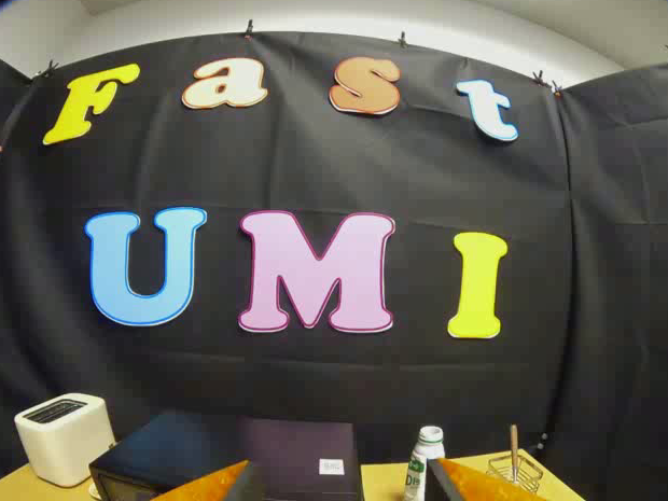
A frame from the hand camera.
Prompt: Pixel (294, 387) from the black box-shaped toaster oven @ (286, 491), distance?
Response: 49.7 cm

Prompt: Let me know the depth of the black box-shaped toaster oven @ (286, 491).
Response: 27.6 cm

Prompt: Give the depth of pixel (569, 231) relative to the camera.
Response: 90.4 cm

Prompt: Does the camera see pixel (294, 387) from a shorter distance than pixel (294, 84)? True or false?
Response: True

Prompt: Distance from pixel (513, 248) to pixel (569, 231)?
Response: 23.6 cm

